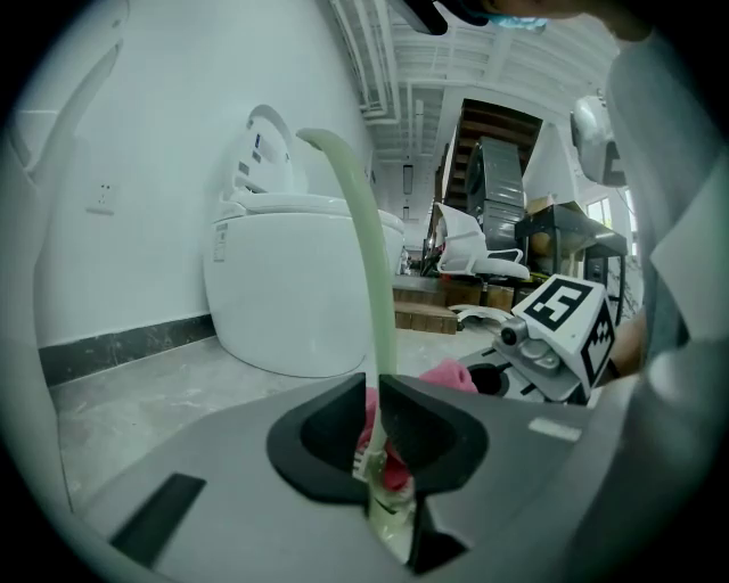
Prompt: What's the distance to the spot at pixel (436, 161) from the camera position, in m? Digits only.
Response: 2.802

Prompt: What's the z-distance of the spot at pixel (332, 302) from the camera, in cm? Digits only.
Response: 38.3

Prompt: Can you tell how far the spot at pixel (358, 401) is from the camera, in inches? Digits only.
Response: 3.7

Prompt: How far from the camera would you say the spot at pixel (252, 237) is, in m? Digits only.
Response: 0.348

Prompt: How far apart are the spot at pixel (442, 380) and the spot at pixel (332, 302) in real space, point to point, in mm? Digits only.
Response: 298

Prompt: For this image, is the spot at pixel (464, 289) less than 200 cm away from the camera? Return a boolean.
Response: True

